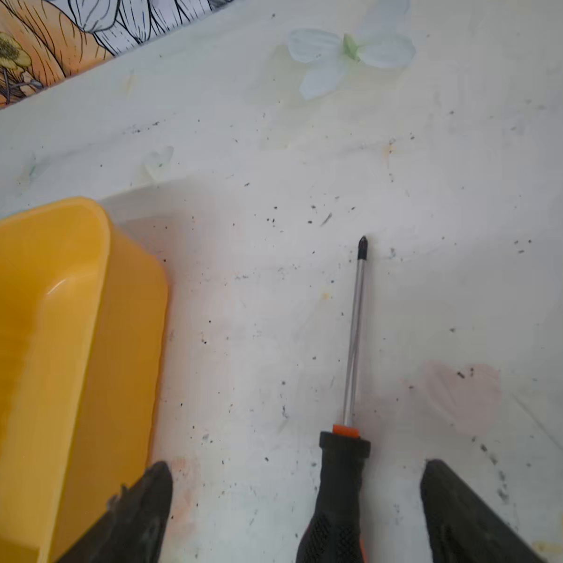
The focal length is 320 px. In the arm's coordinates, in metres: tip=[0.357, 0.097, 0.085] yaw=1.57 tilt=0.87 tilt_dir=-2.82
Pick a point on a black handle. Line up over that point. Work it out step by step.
Black handle: at (343, 487)
Where the gripper would land: (348, 448)
Gap right in the image: about -0.004 m
Gap up in the image: about -0.016 m
Image right, in the arm's axes = (cos(yaw), sin(yaw)) = (cos(1.57), sin(1.57)) = (0.001, 1.000)
Image up, in the arm's axes = (-sin(yaw), cos(yaw)) = (-1.000, 0.001)
Move = gap right * image right + gap up * image up = -0.004 * (0.001, 1.000) + (-0.016) * (-1.000, 0.001) = (0.016, -0.004) m
Target = tip + move = (0.357, 0.097) + (0.016, -0.004) = (0.373, 0.093) m
Length of the move = sqrt(0.016^2 + (-0.004)^2) = 0.016 m
Lined up before moving (within 0.02 m)? 0.016 < 0.02, so yes
